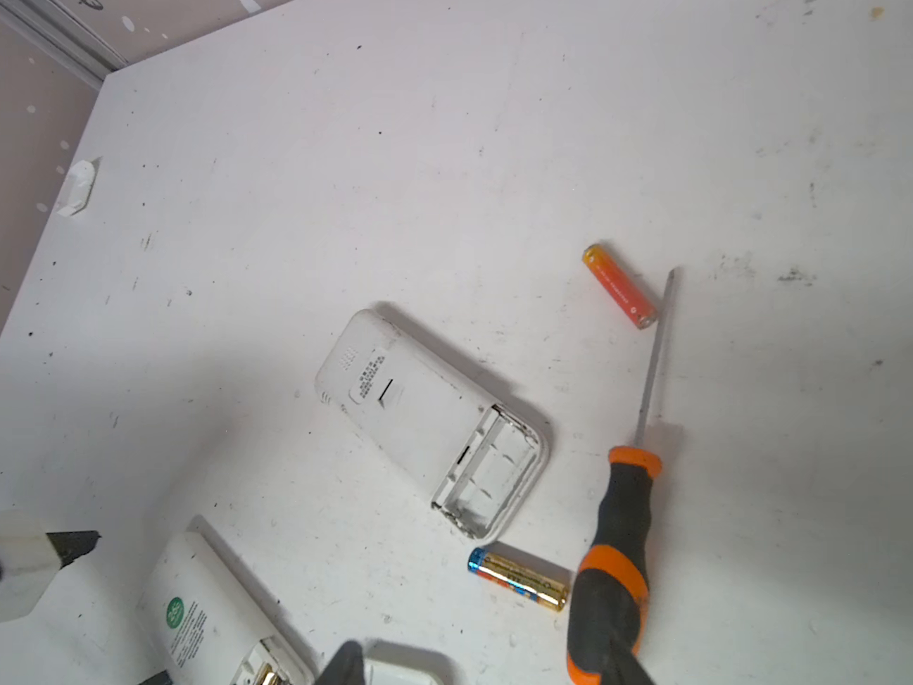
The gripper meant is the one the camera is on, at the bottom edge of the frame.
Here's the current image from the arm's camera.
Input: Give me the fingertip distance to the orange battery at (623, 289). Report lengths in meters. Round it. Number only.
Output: 0.15
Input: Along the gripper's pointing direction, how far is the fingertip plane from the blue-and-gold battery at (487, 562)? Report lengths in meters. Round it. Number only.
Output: 0.08
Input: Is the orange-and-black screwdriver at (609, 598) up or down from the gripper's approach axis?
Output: down
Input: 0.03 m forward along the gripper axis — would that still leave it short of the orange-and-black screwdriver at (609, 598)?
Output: Yes
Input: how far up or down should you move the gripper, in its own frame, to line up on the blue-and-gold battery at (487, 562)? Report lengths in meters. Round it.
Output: down by 0.06
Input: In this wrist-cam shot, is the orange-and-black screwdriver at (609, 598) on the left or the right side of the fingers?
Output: right
